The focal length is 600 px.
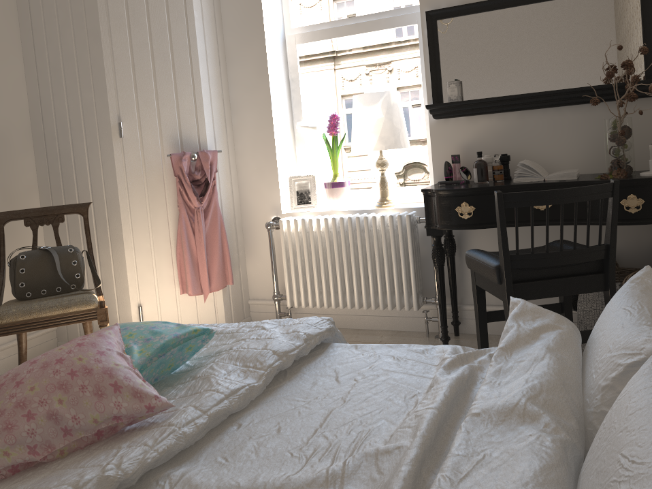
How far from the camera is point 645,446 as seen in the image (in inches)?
28.2

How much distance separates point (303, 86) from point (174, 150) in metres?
0.92

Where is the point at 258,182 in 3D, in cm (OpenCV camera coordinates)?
(-41, -38, 367)

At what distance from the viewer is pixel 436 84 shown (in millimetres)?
3117

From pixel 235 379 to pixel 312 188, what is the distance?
2253mm

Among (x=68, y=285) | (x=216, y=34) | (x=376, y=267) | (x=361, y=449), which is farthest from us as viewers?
(x=216, y=34)

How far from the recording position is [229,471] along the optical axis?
116 centimetres

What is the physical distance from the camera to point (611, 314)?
1332 millimetres

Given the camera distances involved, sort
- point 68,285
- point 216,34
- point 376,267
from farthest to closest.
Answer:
point 216,34 → point 376,267 → point 68,285

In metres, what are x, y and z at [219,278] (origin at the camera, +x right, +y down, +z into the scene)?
(-0.62, 0.19, 3.53)

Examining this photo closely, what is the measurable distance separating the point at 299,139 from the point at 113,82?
117cm

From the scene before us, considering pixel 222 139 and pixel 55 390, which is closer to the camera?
pixel 55 390

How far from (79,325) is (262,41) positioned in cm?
200

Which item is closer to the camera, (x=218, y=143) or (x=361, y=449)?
(x=361, y=449)

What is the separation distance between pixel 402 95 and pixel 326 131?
0.54 meters

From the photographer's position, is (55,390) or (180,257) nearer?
(55,390)

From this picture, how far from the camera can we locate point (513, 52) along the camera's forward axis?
2.94 m

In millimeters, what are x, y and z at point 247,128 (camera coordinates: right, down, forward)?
(-484, -713, 3639)

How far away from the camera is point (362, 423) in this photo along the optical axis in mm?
1304

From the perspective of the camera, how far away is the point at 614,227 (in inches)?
85.2

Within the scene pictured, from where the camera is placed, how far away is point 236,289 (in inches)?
146

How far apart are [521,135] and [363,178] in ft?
3.35

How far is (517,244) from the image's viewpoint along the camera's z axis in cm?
214
